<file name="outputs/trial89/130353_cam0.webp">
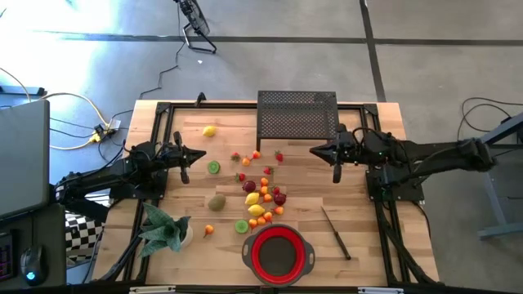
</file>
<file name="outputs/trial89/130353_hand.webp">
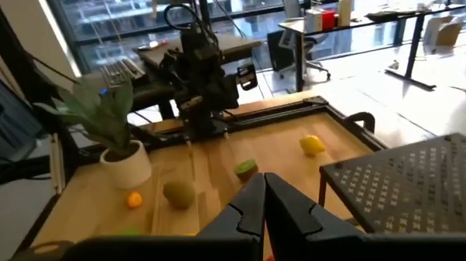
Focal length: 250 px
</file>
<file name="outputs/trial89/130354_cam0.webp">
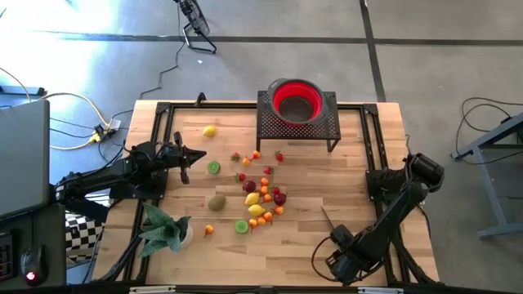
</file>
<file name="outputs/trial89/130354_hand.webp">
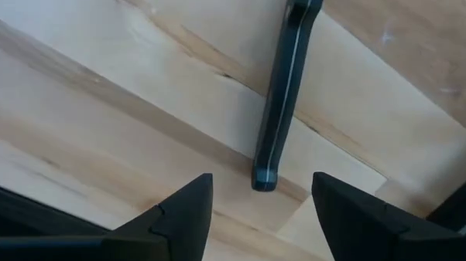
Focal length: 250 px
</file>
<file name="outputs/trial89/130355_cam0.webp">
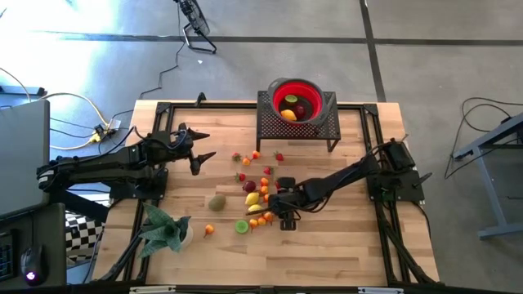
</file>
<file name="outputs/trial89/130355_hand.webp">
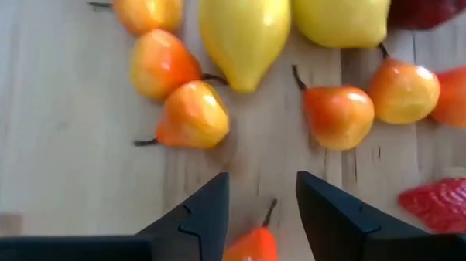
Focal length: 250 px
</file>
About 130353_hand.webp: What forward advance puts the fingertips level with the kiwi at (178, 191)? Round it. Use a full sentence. Ignoring sideways offset, the kiwi at (178, 191) is ahead of the fingertips along the approach axis by 0.32 m.
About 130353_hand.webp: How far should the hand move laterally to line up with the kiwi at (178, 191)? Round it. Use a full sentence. The left/right displacement of the kiwi at (178, 191) relative to the tool tip is 0.14 m left.
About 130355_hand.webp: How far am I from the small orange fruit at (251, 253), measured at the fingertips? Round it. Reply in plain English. Distance from the fingertips to the small orange fruit at (251, 253): 0.04 m.
